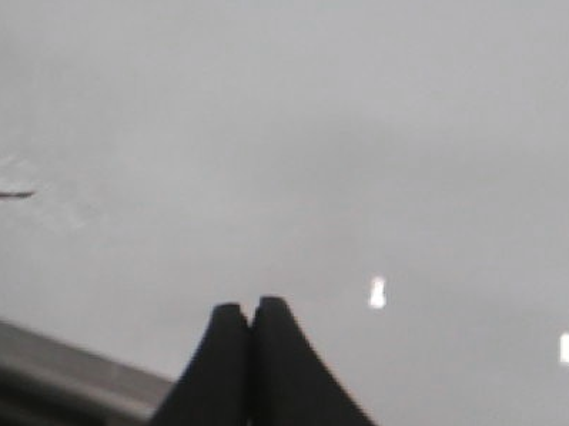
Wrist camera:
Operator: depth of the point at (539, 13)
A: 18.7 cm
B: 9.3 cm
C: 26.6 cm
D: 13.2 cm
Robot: C
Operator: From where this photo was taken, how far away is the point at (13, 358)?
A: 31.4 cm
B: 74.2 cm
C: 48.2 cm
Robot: A
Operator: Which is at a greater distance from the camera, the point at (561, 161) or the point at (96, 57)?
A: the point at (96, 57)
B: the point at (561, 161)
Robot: A
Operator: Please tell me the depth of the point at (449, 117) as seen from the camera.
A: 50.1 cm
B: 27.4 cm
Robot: B
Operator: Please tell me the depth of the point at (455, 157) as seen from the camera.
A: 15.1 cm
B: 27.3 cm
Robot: B
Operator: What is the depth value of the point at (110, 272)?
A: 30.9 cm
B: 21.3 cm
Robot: A
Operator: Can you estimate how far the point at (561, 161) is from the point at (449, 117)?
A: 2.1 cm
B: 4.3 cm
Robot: B
